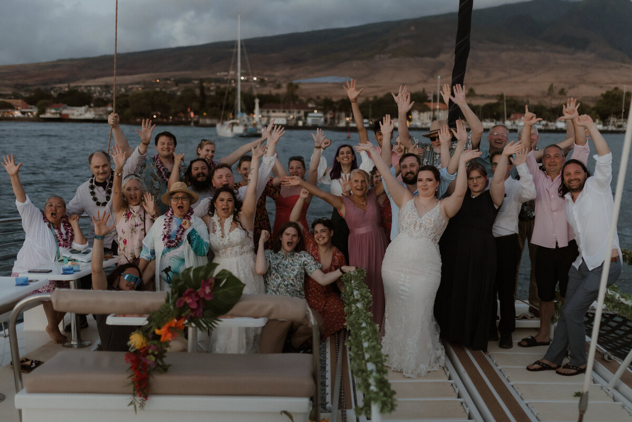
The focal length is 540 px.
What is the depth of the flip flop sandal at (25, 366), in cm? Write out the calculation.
Endpoints: (10, 361), (37, 367)
Actual size ≈ 23.2 cm
Size in pixels = √((37 - 10)² + (367 - 361)²) = 28 px
Distance = focal length × actual size / size in pixels = 540 × 23.2 / 28 = 447.4 cm
